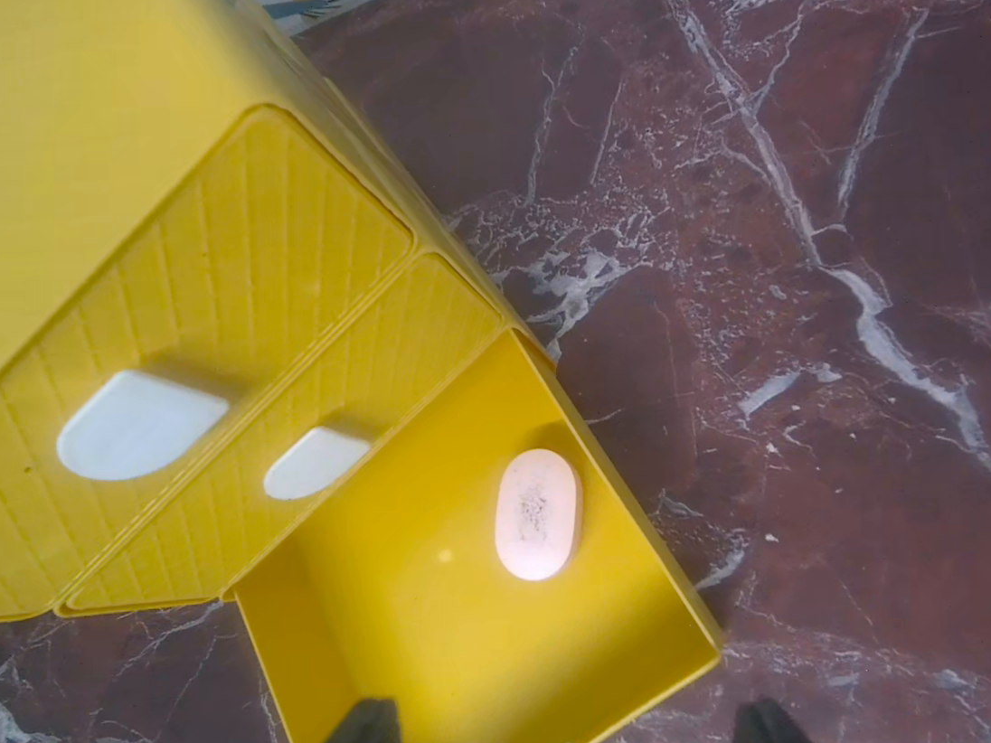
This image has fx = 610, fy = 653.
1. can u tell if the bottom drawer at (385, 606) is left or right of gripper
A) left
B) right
A) left
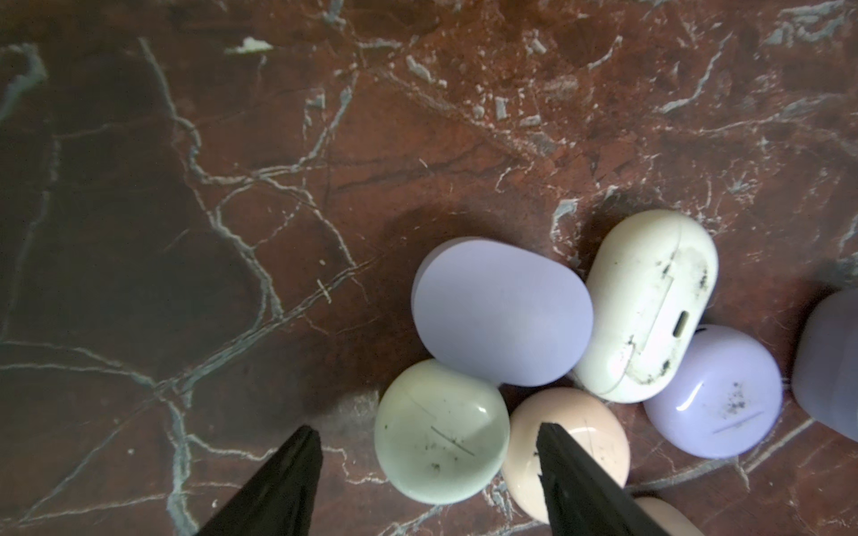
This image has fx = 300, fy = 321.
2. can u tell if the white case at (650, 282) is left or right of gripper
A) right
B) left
A) right
